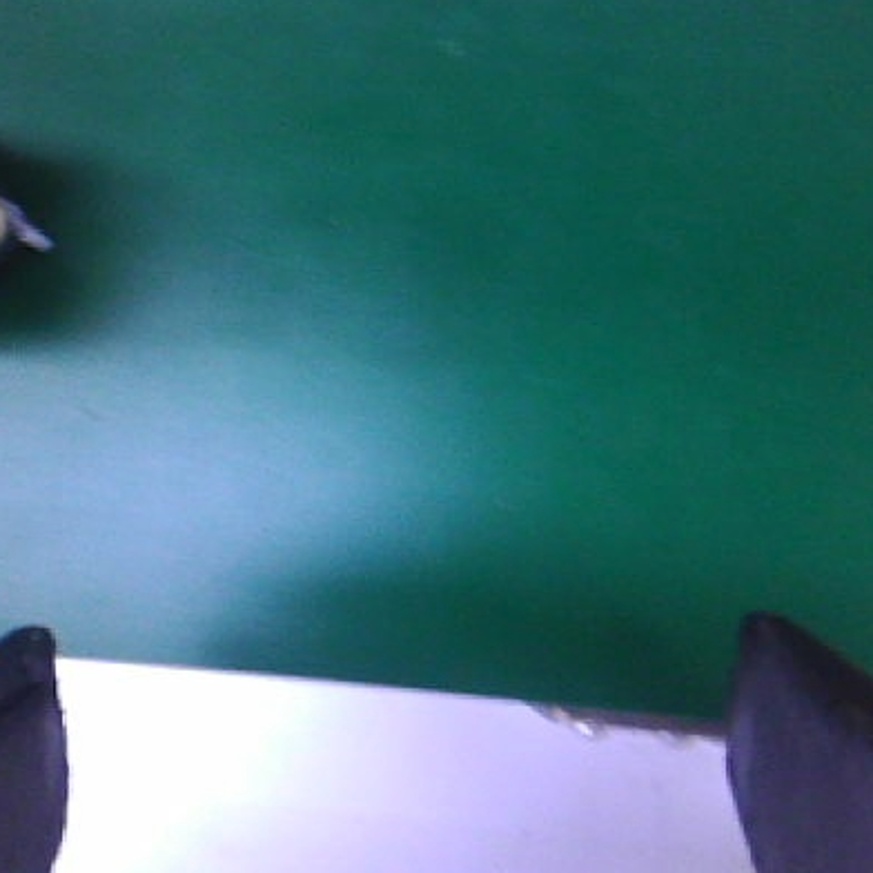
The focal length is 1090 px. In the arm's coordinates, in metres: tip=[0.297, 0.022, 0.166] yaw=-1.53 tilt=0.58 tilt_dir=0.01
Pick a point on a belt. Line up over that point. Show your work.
Belt: pixel (471, 299)
Where the gripper would land: (410, 685)
Offset right in the image ≈ 0.013 m
Offset up in the image ≈ 0.071 m
Image right, in the arm's axes = (cos(yaw), sin(yaw)) = (cos(-1.53), sin(-1.53)) = (0.041, -0.999)
Image up, in the arm's axes = (-sin(yaw), cos(yaw)) = (0.999, 0.041)
Move = offset right × image right + offset up × image up = 0.013 × (0.041, -0.999) + 0.071 × (0.999, 0.041) = (0.071, -0.010) m
Goal = tip + move = (0.297, 0.022) + (0.071, -0.010) = (0.368, 0.012) m
Length of the move = √(0.071² + (-0.010)²) = 0.072 m
Already lined up (within 0.02 m)? 0.072 ≥ 0.02, so no
